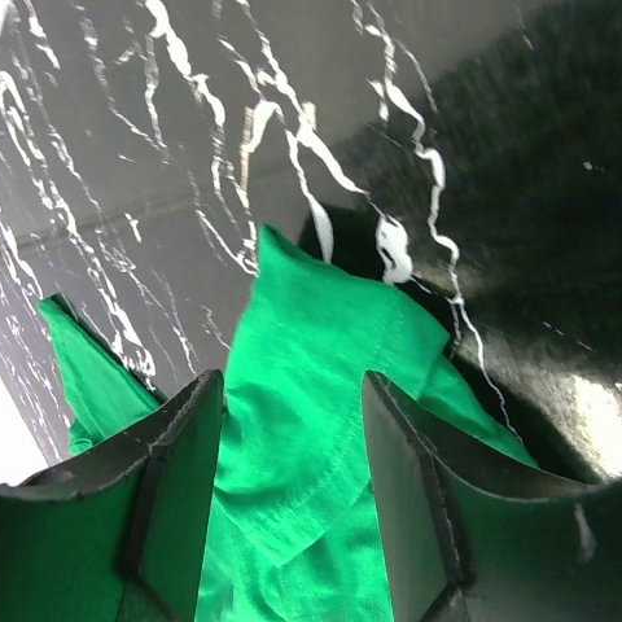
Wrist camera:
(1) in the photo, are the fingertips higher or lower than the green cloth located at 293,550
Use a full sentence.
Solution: In the photo, the fingertips appear higher than the green cloth located at 293,550.
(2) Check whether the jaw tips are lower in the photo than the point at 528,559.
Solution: No.
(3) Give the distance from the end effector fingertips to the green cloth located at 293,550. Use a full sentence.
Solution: The gap between the jaw tips and the green cloth located at 293,550 is about 12 centimeters.
